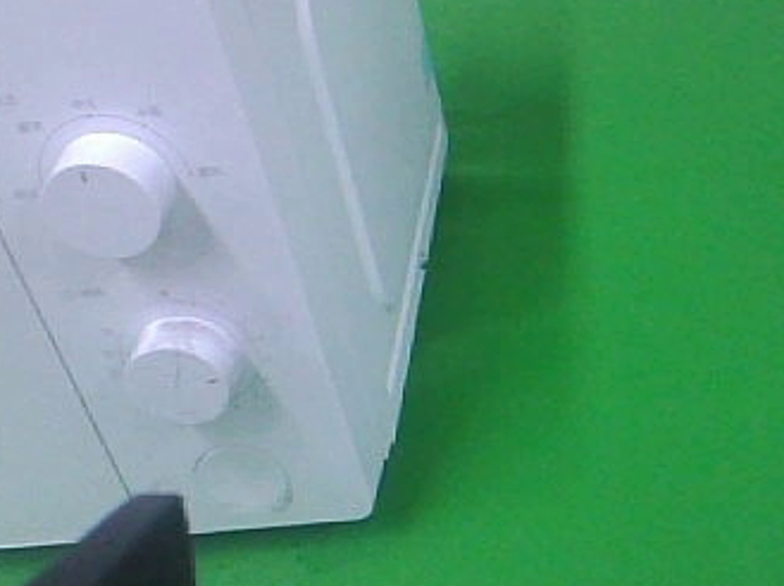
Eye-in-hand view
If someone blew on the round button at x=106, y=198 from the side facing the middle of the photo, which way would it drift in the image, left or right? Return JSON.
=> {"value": "left"}
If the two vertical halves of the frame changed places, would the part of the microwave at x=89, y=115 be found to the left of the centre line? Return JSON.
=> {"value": "no"}
